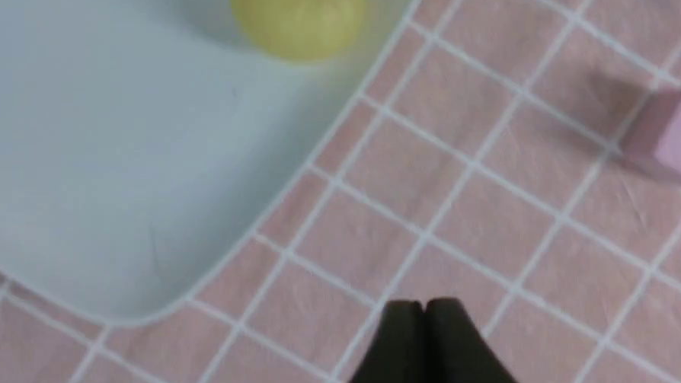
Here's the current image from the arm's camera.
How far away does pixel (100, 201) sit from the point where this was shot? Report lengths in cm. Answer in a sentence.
From the lens, pixel (100, 201) is about 31.7 cm away.
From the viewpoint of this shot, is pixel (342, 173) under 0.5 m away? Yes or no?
yes
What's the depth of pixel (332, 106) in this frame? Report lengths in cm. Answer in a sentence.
Pixel (332, 106) sits 30.0 cm from the camera.
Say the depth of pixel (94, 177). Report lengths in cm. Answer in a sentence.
Pixel (94, 177) has a depth from the camera of 31.7 cm.
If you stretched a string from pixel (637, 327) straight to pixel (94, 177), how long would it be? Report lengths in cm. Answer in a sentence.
In the real scene, pixel (637, 327) and pixel (94, 177) are separated by 25.7 cm, point to point.
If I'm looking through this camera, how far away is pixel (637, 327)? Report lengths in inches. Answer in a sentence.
The z-distance from the camera to pixel (637, 327) is 12.4 in.
